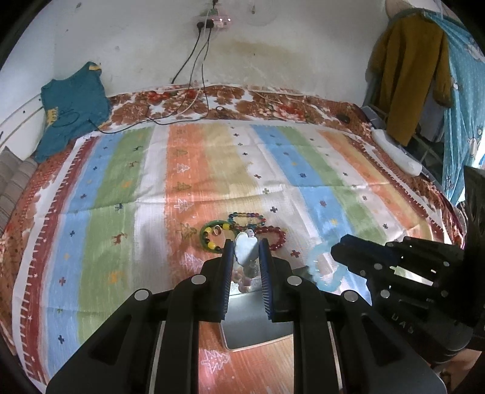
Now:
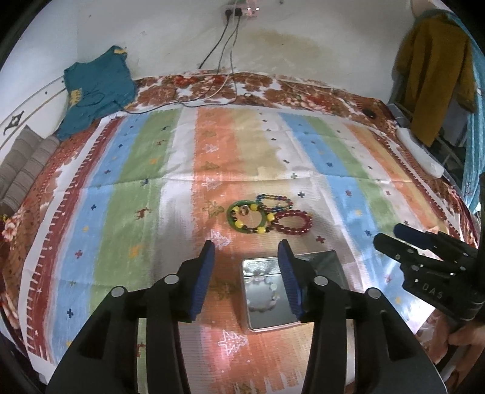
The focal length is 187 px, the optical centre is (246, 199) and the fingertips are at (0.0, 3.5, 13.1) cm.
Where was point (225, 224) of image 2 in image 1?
[198, 246]
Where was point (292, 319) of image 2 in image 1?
[272, 336]
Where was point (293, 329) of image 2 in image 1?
[274, 345]
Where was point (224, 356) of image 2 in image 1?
[209, 374]
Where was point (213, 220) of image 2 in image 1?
[186, 242]
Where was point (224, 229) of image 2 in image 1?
[198, 251]
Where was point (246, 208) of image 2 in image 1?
[219, 228]
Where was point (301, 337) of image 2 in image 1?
[283, 352]
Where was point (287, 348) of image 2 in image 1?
[270, 363]
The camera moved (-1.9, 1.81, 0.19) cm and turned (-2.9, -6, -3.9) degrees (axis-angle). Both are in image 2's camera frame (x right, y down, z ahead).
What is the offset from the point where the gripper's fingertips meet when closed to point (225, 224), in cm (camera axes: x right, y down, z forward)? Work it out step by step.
Match in image 1: (198, 246)
Lens distortion: small
Without the rotation = (198, 246) rotated by (2.9, 6, 3.9) degrees = (216, 233)
Shift in x = 216 - 225 = -9 px, too small to triangulate
Depth ~ 32.8 cm
Right of the camera = (x - centre x) * depth / focal length = (225 - 246) * 32.8 / 187 = -3.7 cm
Down from the camera = (y - centre y) * depth / focal length = (224 - 199) * 32.8 / 187 = 4.4 cm
From the fingertips = (right, down, depth) - fingertips = (-3.7, 4.4, 32.8) - (0.0, 3.5, 13.1) = (-3.7, 0.9, 19.7) cm
Would closing now pinch that exact spot? no
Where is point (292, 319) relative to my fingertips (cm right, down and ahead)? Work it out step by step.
Match in image 1: (272, 336)
Lens distortion: too large to triangulate
Depth ~ 17.2 cm
Right of the camera ~ 5.2 cm
Down from the camera ~ 13.3 cm
From the fingertips = (right, down, depth) - fingertips = (5.2, 13.3, 17.2) - (0.0, 3.5, 13.1) = (5.2, 9.8, 4.1) cm
Would closing now pinch that exact spot? no
